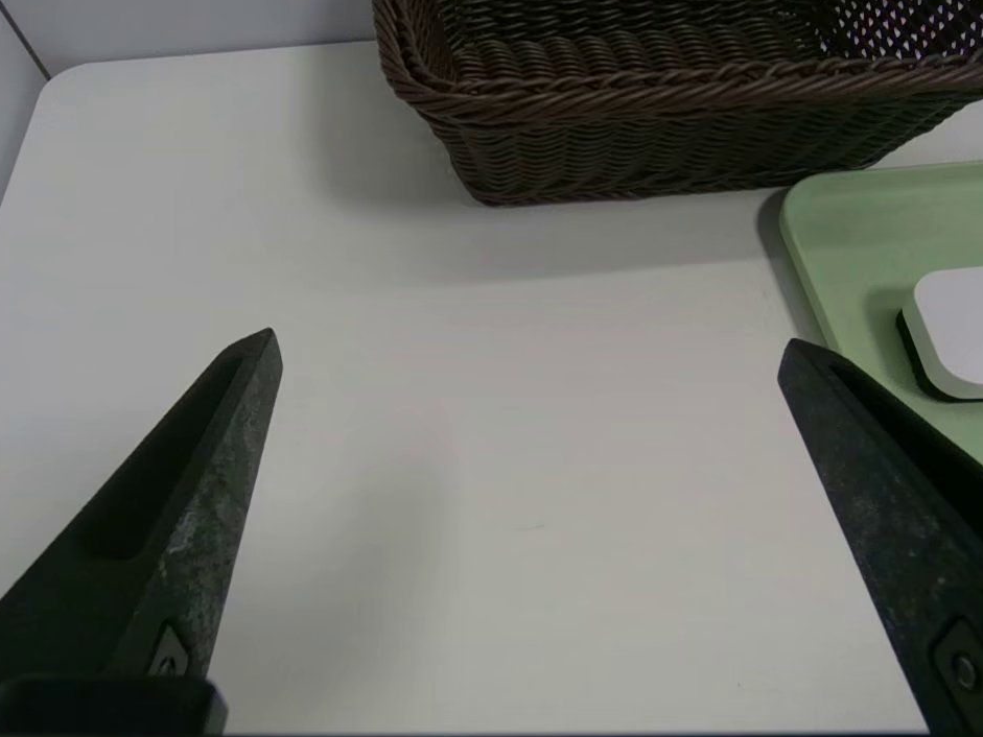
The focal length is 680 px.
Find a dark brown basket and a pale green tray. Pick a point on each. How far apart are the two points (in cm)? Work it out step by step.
Dark brown basket: at (590, 97), depth ≈ 26.5 cm
Pale green tray: at (883, 224), depth ≈ 35.3 cm
Gap in the image plane ≈ 17.3 cm
Depth gap = 35.3 - 26.5 = 8.8 cm
Distance = sqrt(gap in the image plane^2 + depth gap^2) = sqrt(17.3^2 + 8.8^2) = 19.4 cm
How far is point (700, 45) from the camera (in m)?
0.418
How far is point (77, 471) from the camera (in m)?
0.300
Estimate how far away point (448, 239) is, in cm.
36.1
